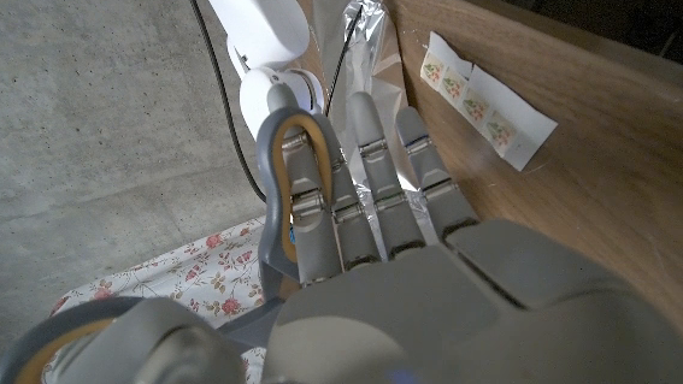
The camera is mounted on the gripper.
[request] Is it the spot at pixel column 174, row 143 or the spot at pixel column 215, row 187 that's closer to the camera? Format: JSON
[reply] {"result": "spot at pixel column 174, row 143"}
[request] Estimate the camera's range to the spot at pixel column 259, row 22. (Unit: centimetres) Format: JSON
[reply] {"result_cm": 27.1}
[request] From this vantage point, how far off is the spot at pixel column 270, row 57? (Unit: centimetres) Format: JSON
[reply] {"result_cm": 28.3}
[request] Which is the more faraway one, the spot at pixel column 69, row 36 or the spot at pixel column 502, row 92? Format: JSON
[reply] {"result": "spot at pixel column 69, row 36"}
